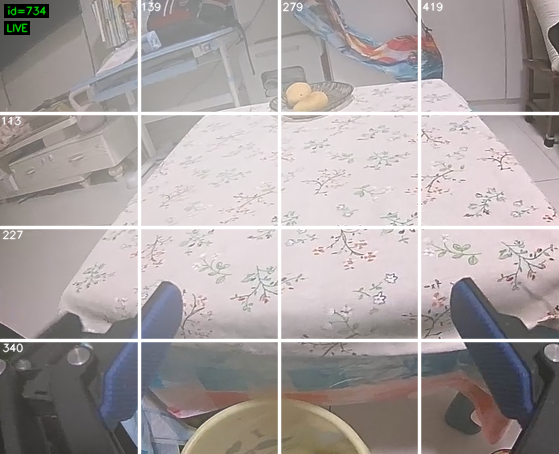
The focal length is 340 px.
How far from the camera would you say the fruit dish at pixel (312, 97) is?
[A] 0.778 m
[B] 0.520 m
[B] 0.520 m
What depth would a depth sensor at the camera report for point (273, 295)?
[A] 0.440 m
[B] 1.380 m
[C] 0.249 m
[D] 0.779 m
[C] 0.249 m
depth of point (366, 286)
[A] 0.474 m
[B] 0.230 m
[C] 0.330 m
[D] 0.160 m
[B] 0.230 m
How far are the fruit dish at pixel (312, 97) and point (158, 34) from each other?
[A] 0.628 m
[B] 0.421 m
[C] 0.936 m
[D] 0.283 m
[C] 0.936 m
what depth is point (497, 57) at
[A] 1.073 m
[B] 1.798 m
[A] 1.073 m
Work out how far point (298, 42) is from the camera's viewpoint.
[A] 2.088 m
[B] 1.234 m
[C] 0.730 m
[B] 1.234 m
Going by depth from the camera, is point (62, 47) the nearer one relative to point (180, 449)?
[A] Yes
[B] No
[B] No
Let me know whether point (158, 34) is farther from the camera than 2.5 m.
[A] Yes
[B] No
[B] No
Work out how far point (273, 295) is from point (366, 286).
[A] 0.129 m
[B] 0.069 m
[B] 0.069 m
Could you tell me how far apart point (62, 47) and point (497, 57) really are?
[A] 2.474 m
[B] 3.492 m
[A] 2.474 m
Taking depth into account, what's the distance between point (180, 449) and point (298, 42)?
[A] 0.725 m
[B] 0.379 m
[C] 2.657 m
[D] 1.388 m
[D] 1.388 m
